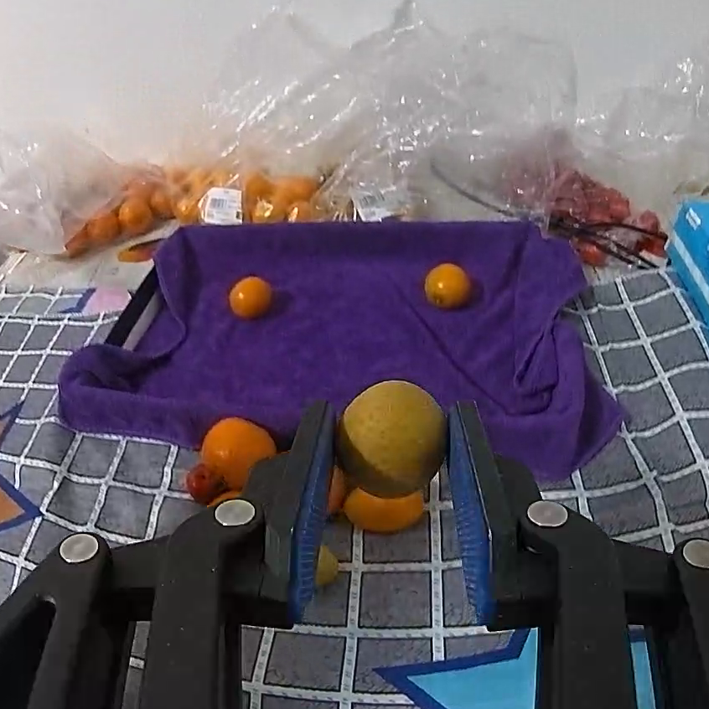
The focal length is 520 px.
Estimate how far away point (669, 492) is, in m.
0.251
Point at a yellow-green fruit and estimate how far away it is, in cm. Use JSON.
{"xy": [392, 431], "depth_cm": 10.3}
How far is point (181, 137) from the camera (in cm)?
56.9
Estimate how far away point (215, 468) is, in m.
0.264
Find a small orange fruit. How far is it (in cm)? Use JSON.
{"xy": [235, 446], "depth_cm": 26.5}
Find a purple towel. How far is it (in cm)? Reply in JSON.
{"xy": [350, 321], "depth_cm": 39.3}
